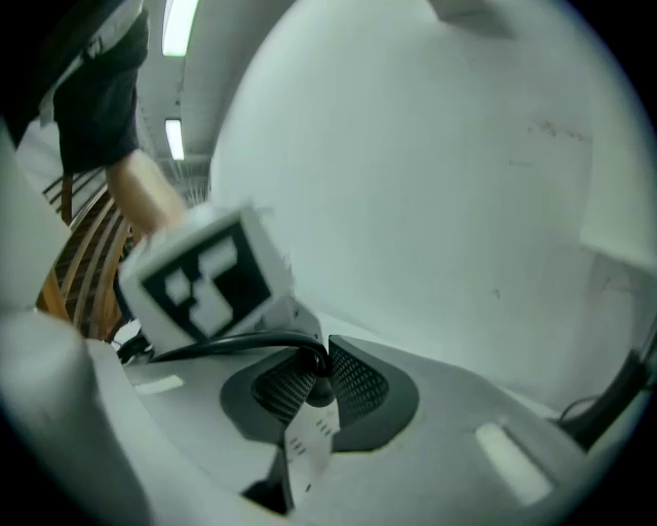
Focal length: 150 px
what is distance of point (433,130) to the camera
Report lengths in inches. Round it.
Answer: 6 in
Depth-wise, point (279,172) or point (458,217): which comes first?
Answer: point (458,217)
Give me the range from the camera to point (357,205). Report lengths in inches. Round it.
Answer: 10 in
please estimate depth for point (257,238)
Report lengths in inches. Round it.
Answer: 3 in
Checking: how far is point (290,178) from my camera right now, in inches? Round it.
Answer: 15 in
